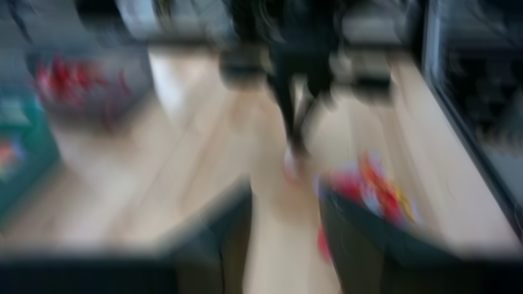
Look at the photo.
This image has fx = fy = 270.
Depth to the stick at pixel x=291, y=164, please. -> About 31.3cm
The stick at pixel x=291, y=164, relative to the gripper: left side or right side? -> Right
